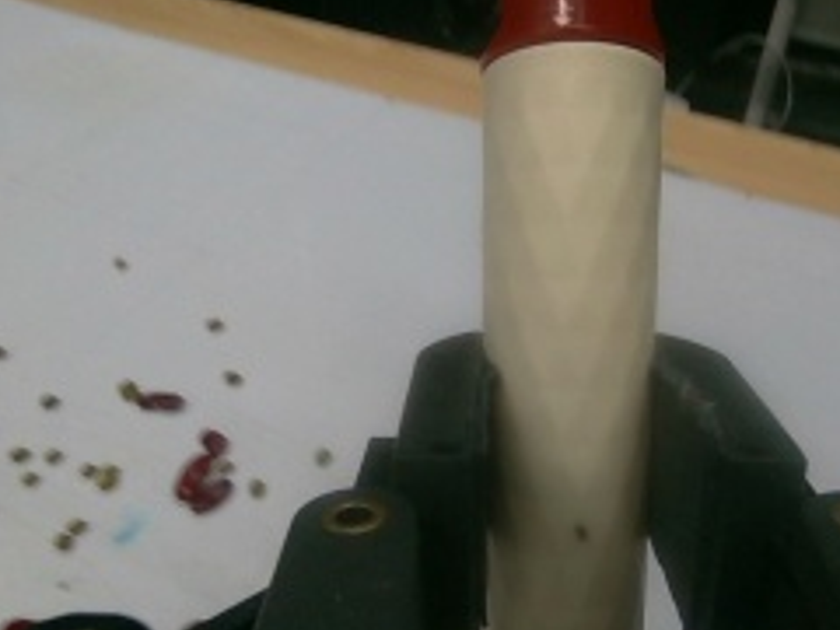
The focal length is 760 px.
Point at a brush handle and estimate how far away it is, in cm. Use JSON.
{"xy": [568, 309], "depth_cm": 8.8}
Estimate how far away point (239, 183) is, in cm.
36.4
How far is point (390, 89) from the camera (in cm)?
46.4
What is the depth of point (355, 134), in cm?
39.6
